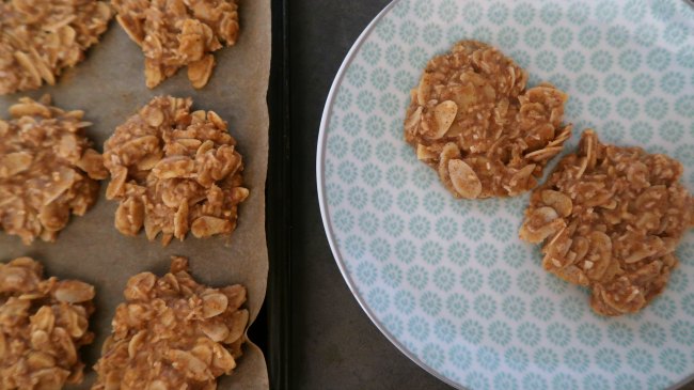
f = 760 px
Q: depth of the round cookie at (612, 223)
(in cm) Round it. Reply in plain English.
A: 31 cm or so.
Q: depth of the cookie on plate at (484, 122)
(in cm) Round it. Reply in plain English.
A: 32 cm or so.
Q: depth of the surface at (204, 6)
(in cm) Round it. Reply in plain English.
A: 33 cm or so.
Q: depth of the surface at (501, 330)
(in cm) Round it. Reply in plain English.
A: 32 cm or so.
